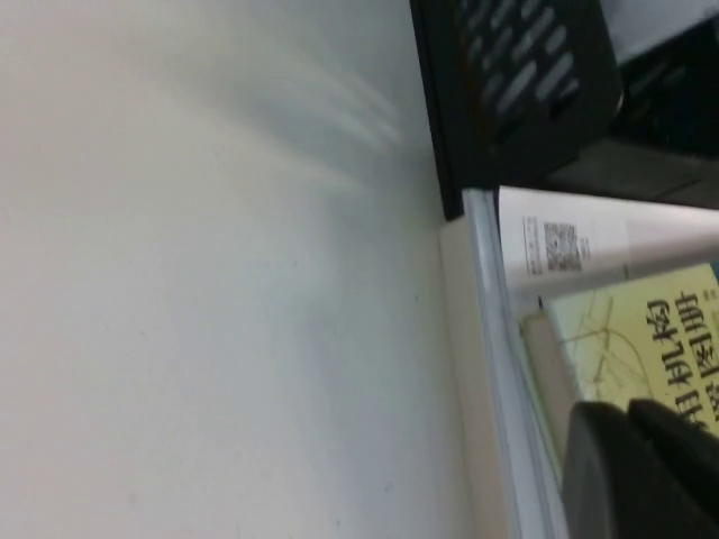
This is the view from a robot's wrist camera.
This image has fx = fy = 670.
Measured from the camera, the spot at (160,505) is 22.7 cm away.
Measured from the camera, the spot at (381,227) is 32.3 cm away.
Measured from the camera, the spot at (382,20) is 37.3 cm away.
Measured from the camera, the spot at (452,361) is 32.0 cm away.
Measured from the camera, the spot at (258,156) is 29.7 cm away.
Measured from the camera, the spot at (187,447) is 23.8 cm away.
